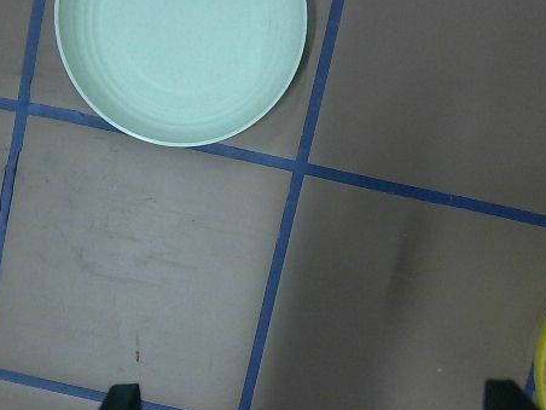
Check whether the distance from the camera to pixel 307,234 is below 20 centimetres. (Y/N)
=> N.
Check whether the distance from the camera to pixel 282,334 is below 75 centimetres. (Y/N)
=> Y.
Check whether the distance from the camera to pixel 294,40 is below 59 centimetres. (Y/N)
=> Y.
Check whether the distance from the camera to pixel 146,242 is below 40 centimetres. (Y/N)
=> N.
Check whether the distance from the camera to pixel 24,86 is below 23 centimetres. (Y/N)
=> N.
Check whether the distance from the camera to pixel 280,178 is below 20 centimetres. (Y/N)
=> N.
